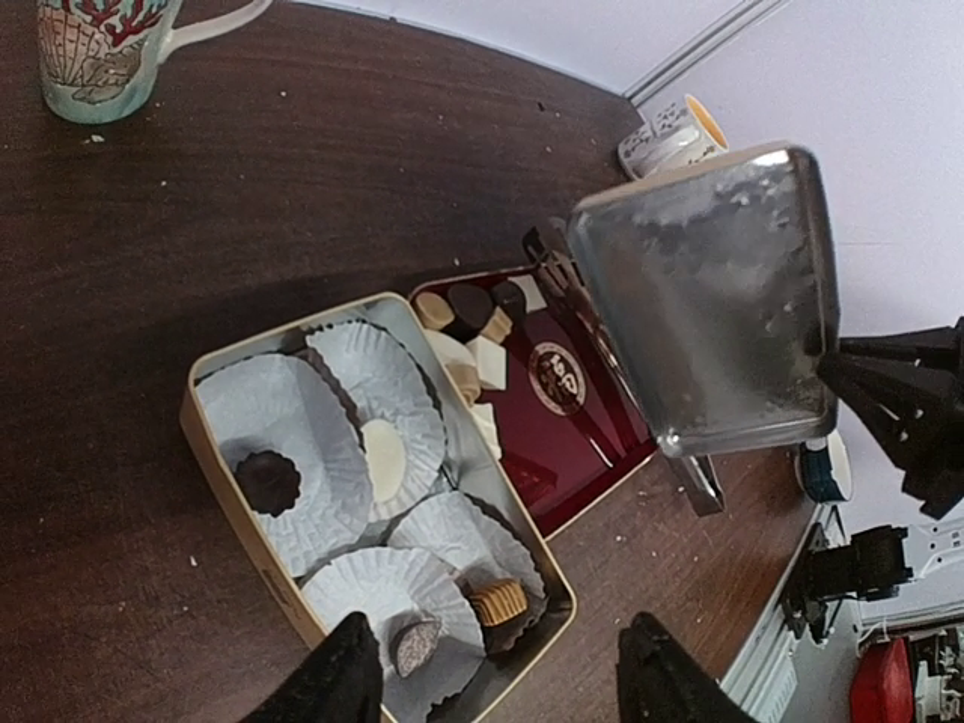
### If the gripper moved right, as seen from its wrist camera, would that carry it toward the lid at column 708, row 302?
yes

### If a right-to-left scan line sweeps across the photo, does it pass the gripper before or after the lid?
after

